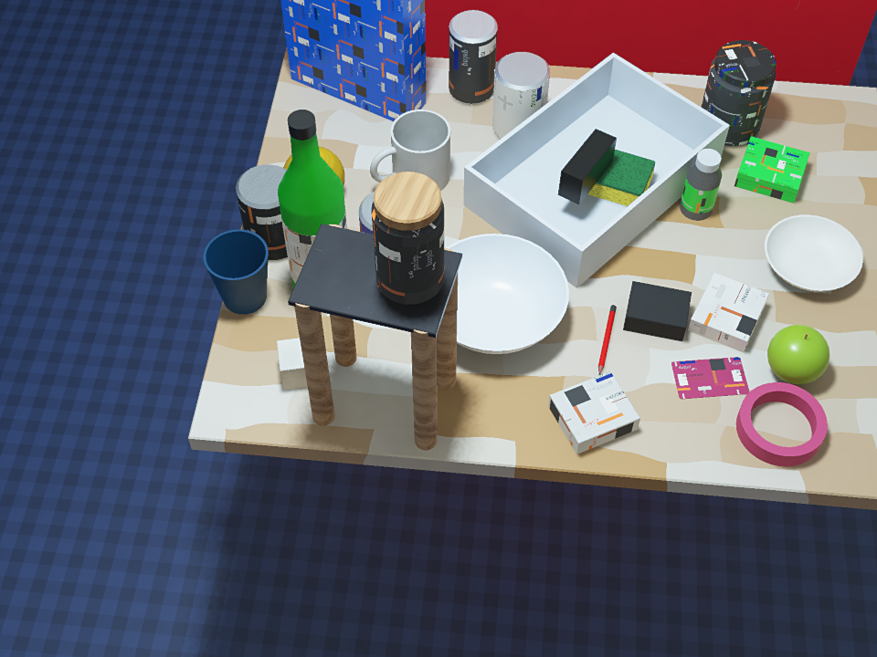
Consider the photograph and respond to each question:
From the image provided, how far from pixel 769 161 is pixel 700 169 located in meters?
0.143

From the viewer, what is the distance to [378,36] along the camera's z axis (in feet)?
5.354

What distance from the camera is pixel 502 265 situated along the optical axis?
5.163 feet

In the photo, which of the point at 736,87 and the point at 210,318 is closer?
the point at 736,87

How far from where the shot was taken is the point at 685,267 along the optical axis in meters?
1.597

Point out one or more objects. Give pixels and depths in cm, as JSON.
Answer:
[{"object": "box", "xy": [728, 312], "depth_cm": 152.4}]

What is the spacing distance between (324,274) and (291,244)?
187 millimetres

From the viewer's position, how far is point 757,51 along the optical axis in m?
1.649

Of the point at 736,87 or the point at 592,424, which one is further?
the point at 736,87

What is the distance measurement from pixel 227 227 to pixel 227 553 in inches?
28.43

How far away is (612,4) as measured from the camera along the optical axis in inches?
74.96

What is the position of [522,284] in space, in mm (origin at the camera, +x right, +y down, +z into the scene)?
(106, -56, 1568)

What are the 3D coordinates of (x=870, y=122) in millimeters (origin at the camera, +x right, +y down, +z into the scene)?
(609, -291, 1747)

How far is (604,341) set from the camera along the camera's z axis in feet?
4.994

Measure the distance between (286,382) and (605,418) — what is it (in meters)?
0.379

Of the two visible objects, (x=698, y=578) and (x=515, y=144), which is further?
(x=698, y=578)

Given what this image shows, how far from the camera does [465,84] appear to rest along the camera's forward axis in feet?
5.689

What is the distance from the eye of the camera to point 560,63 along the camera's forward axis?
201.3 cm
